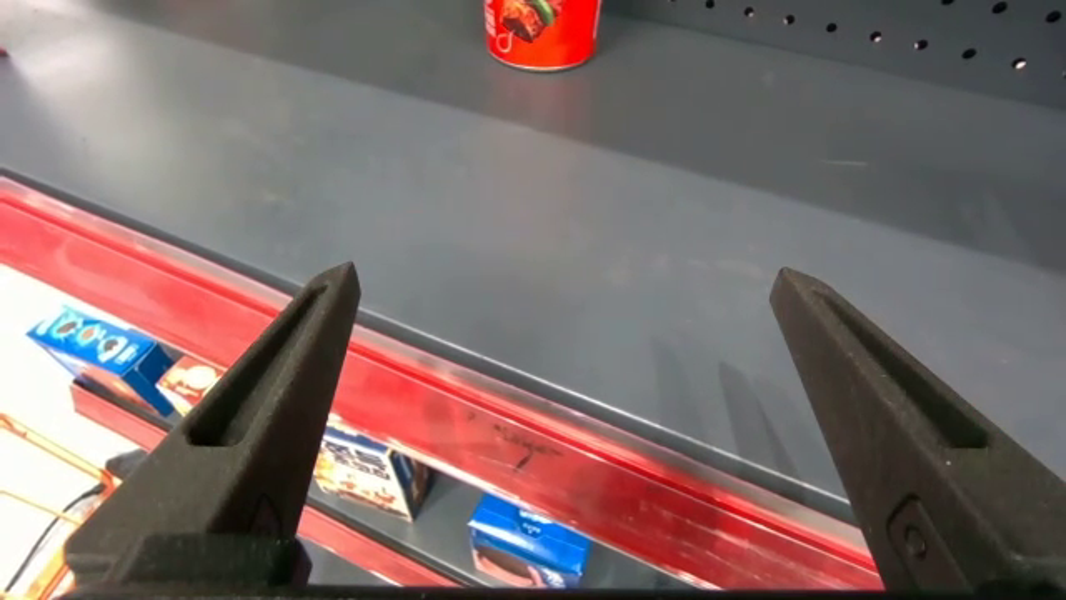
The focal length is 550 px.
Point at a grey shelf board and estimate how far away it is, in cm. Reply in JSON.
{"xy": [568, 214], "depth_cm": 22.2}
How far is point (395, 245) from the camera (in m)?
0.211
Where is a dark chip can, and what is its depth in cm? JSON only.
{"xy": [538, 30], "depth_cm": 28.1}
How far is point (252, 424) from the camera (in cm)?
8.0
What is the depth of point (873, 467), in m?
0.088
